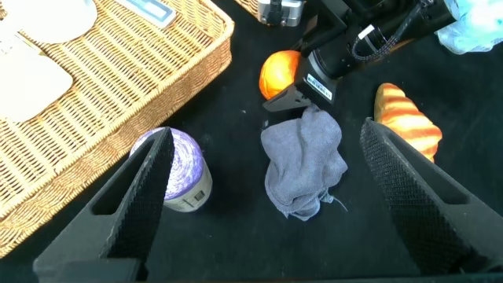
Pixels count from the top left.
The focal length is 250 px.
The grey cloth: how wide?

89 millimeters.

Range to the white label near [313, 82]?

267 millimeters.

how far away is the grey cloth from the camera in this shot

291 millimeters.

